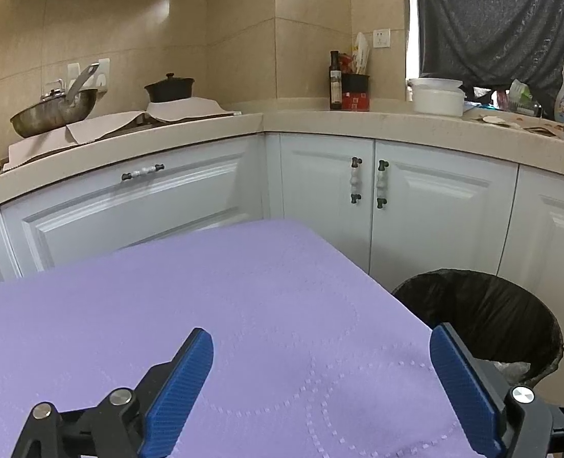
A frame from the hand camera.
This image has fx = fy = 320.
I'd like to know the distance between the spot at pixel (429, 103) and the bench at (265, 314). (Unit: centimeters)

85.1

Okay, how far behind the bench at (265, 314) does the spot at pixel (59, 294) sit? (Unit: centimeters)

4.9

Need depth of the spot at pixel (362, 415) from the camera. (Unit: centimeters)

18.4

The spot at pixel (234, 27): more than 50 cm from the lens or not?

Yes.

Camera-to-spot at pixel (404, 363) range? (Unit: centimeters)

22.5

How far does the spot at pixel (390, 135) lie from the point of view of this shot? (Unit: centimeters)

64.7

